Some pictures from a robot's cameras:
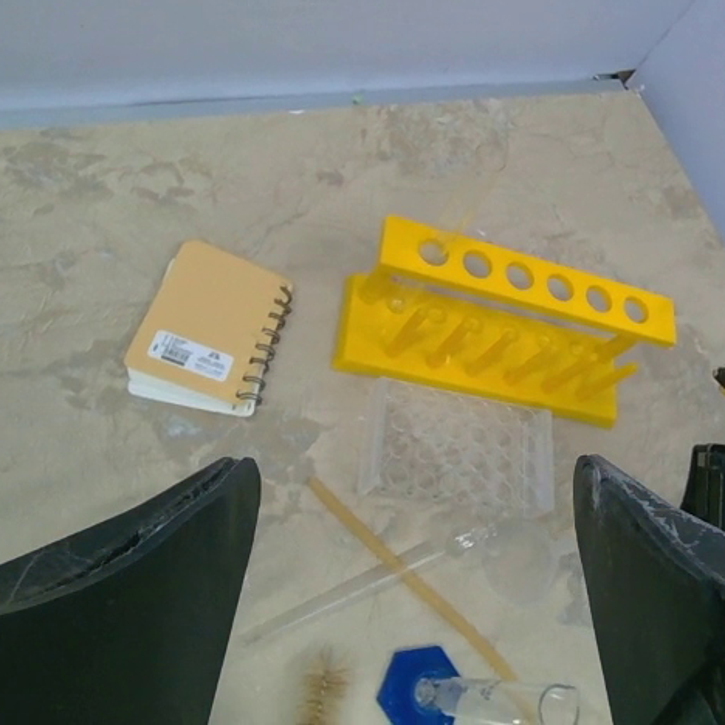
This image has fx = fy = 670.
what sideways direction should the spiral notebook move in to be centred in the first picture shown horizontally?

right

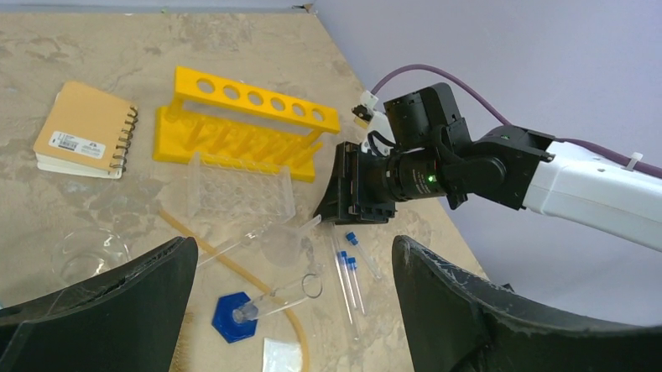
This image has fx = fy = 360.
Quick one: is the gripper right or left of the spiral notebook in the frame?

right

